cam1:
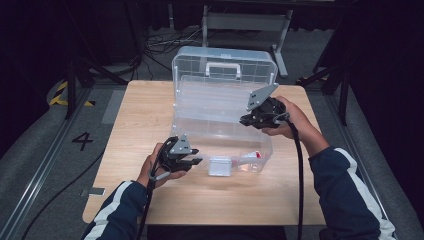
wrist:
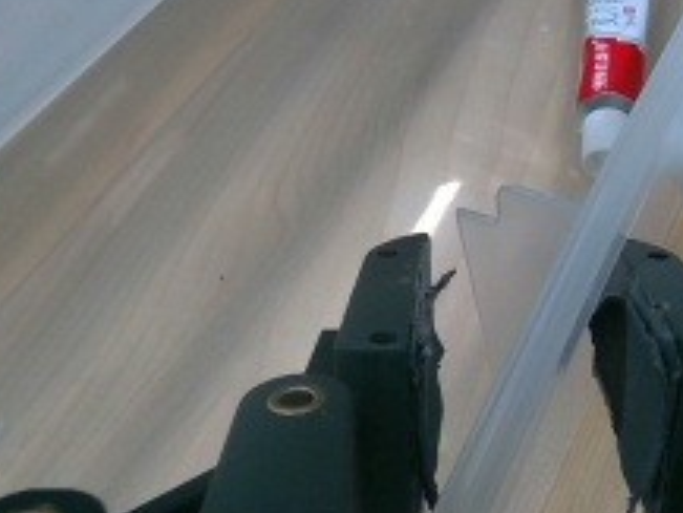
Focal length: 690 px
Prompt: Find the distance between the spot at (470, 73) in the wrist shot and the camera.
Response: 0.241 meters.

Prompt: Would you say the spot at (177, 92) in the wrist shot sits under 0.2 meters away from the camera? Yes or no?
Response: No.

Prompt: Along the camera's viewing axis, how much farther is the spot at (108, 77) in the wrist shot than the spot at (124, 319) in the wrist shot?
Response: 0.066 meters.

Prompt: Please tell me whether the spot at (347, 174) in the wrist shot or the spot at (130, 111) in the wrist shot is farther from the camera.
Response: The spot at (130, 111) in the wrist shot.

